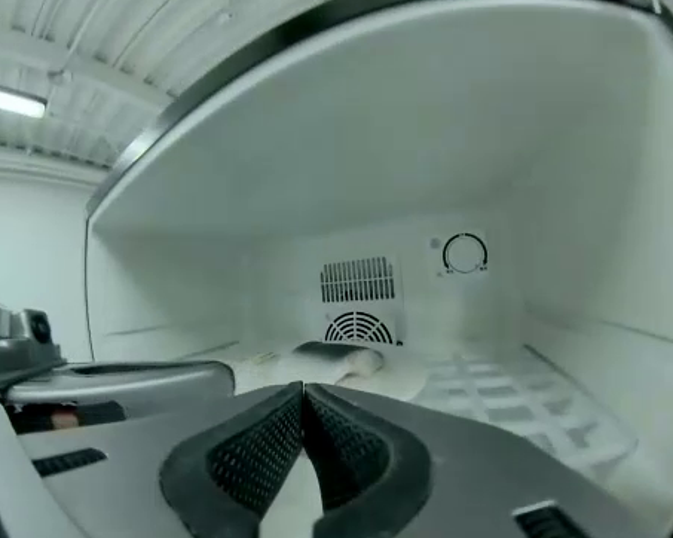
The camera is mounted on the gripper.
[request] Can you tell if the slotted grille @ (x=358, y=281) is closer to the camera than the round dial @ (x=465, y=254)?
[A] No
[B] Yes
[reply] [A]
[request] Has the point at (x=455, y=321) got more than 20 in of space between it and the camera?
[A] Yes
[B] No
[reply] [B]
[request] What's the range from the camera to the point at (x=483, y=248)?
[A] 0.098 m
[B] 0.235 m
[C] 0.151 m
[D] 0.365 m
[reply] [B]
